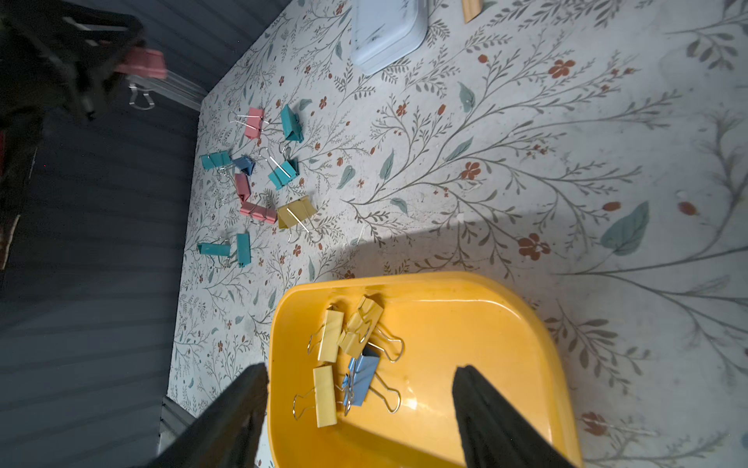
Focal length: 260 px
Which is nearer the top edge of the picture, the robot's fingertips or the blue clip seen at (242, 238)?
The blue clip seen at (242, 238) is nearer the top of the picture than the robot's fingertips.
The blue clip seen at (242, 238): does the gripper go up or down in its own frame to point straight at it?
It's down.
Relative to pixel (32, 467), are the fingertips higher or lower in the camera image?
In the camera image, the fingertips appear higher than pixel (32, 467).
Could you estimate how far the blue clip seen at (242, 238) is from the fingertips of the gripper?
About 420 millimetres straight-line.
